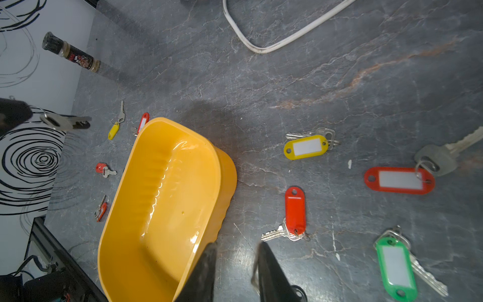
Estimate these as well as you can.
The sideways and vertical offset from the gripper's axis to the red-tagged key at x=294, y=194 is 2.6 inches to the right and 1.8 inches down.
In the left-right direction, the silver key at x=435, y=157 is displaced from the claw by 6.9 inches to the right.
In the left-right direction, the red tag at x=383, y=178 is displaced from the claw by 5.5 inches to the right.
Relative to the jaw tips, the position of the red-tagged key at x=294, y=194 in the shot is higher.
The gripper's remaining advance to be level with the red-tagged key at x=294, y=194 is 3.7 inches.
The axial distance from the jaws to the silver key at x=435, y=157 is 2.7 inches.
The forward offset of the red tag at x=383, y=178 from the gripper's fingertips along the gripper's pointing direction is 2.9 inches.
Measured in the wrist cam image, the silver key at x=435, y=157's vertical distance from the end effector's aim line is 0.6 inches up.
